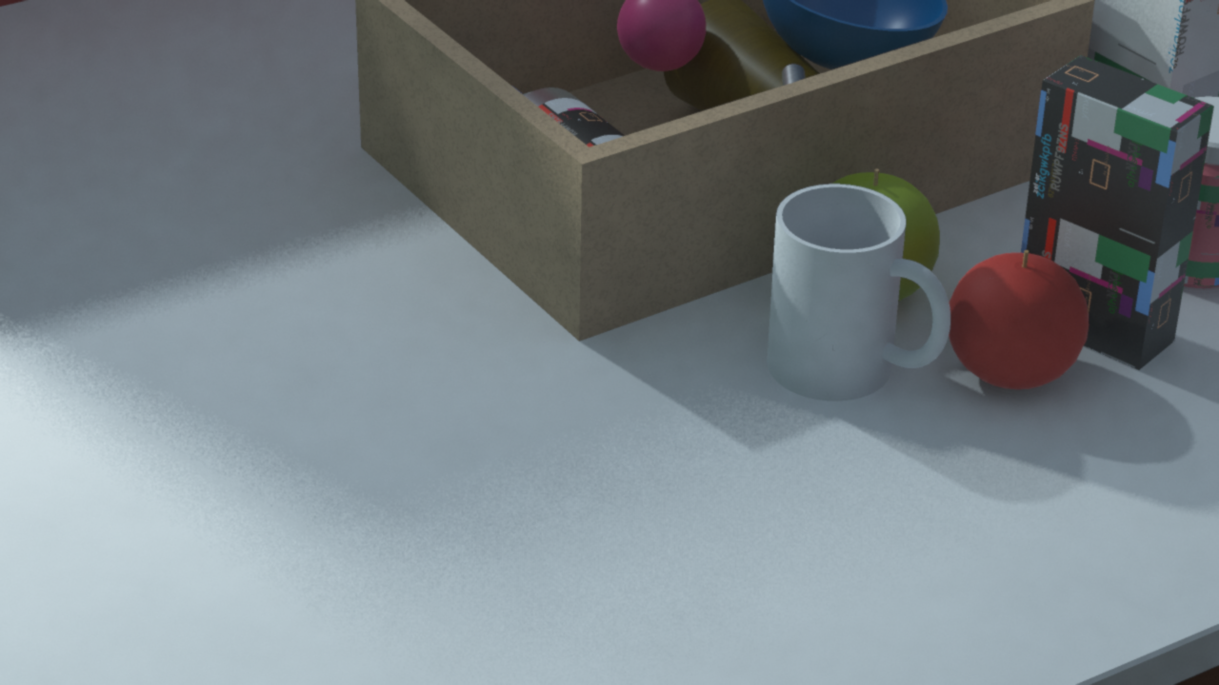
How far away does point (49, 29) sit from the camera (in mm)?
1862

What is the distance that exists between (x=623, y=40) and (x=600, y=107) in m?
0.088

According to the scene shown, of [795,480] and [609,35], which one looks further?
[609,35]

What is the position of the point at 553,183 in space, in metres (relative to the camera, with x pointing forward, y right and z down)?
(1.529, -0.032, -0.091)

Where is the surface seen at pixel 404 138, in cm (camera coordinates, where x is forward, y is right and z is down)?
(168.0, -12.8, -12.8)

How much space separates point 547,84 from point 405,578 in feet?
1.645

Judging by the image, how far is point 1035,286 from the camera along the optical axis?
58.69 inches

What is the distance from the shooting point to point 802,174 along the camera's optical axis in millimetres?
1599

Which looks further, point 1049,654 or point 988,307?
point 988,307

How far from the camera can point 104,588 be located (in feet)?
4.501

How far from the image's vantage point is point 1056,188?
60.25 inches

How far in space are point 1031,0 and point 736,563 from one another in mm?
492

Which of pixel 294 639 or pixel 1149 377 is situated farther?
pixel 1149 377

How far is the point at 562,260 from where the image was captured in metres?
1.549

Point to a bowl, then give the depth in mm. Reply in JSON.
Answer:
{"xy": [849, 38], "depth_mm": 1671}

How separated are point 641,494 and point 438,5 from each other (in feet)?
1.345

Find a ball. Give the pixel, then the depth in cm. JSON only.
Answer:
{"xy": [661, 31], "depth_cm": 168.6}

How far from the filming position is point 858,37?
5.479 ft

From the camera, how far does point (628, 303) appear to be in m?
1.570
